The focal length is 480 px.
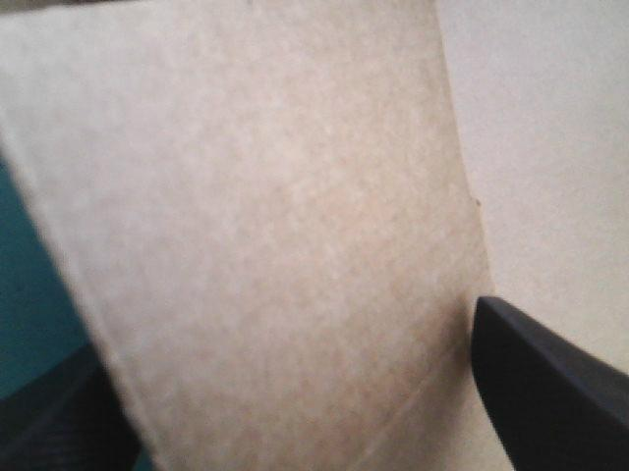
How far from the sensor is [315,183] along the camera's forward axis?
0.087 meters

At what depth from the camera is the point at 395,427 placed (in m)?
0.101

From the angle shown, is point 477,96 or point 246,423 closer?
point 246,423

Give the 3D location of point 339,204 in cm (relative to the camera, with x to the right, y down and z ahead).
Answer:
(0.5, -0.1, 9.1)

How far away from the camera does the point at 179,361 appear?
0.220 feet

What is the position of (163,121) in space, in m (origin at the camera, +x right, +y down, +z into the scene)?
(-0.020, -0.012, 0.067)

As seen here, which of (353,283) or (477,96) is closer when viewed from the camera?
(353,283)

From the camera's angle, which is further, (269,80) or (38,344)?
(38,344)

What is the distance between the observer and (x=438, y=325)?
11.4 centimetres

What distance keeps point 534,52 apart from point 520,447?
0.442ft

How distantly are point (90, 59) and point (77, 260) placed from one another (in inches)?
0.98

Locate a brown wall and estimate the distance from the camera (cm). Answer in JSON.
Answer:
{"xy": [265, 226], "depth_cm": 7.8}

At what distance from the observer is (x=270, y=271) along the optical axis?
0.258ft

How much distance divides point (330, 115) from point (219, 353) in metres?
0.047

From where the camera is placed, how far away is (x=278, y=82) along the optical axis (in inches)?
3.22

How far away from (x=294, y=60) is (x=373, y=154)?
2.7cm

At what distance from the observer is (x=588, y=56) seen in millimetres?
177

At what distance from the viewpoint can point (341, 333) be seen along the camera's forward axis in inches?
3.54
